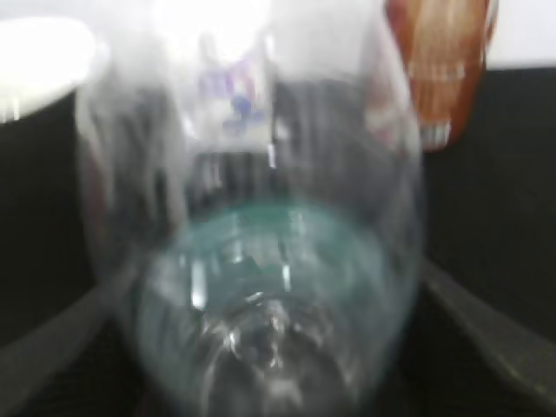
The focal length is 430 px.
Compare the depth of the spot at (39, 367) and the spot at (478, 224); which is closer to the camera?
spot at (39, 367)
Order the spot at (481, 266) and the spot at (496, 69) by distance to the camera: which is closest?
spot at (481, 266)
distance camera the spot at (497, 326)
In centimeters, please. Leave out the unit.
8
